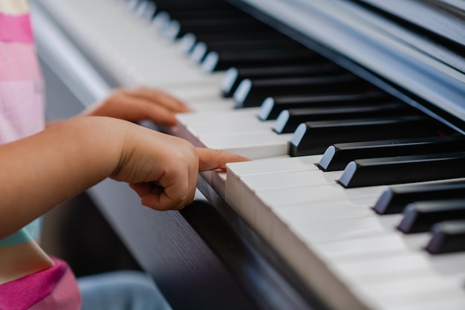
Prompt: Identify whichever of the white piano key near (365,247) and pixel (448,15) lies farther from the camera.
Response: Pixel (448,15).

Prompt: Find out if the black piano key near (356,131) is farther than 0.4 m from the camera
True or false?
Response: True.

